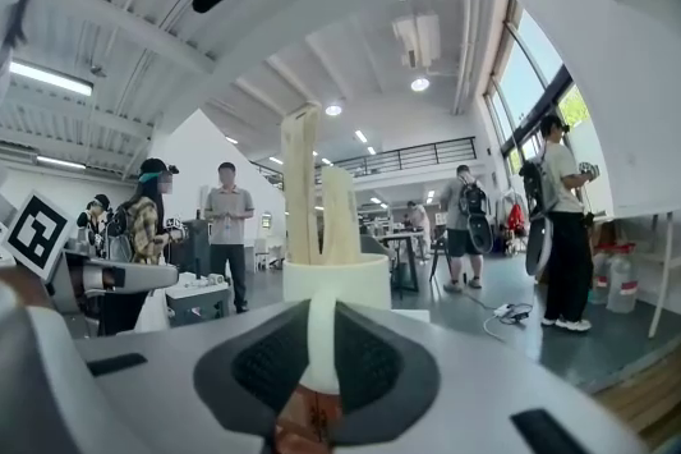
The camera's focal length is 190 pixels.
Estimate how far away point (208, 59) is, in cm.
155.1
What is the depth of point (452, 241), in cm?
221.0
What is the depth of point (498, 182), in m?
4.237
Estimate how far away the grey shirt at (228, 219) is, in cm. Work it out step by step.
True size ≈ 57.2 cm
Edges: (227, 243), (230, 190)
Size in pixels = √((230 − 227)² + (243 − 190)²) = 53 px
Distance from the camera = focal length × true size ÷ size in pixels = 190 × 57.2 ÷ 53 = 205.1 cm
